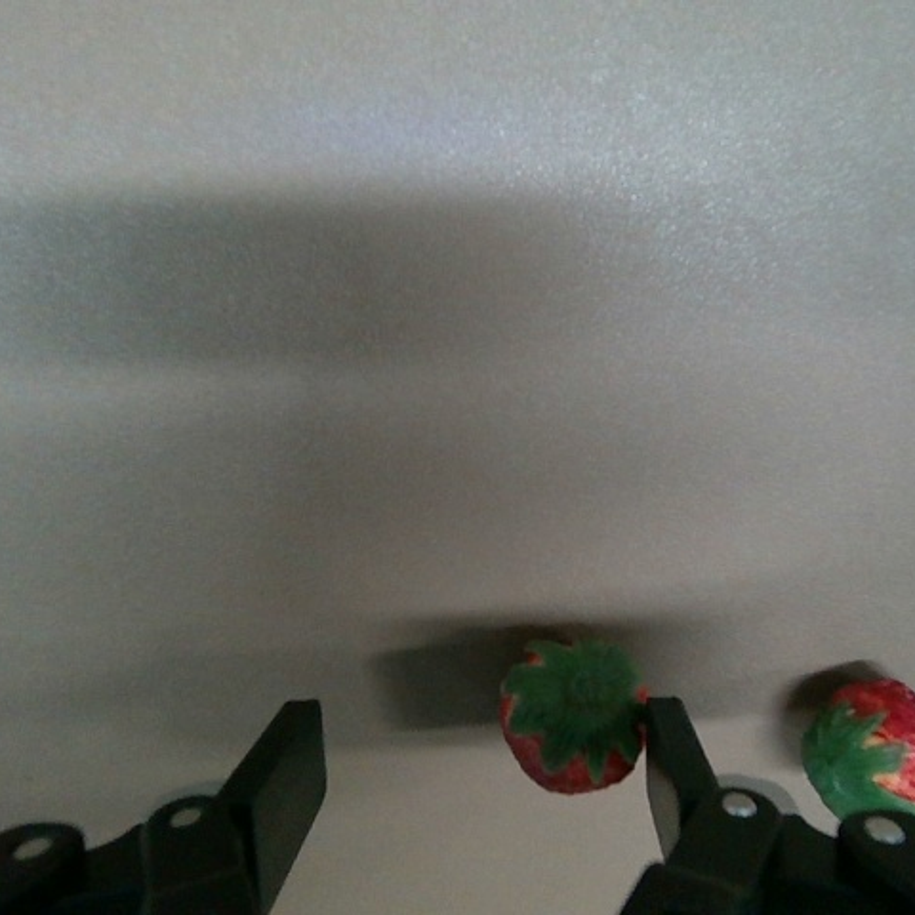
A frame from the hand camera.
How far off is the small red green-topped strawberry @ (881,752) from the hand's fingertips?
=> Around 8.4 centimetres.
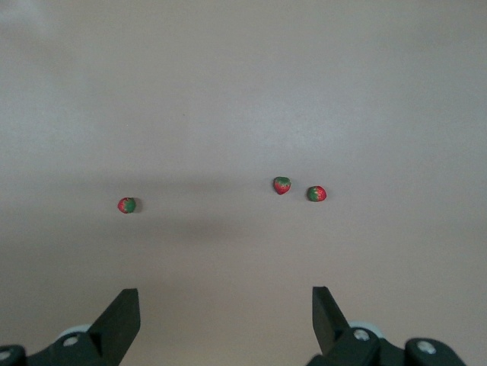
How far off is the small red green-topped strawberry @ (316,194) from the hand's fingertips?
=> Around 43.8 centimetres.
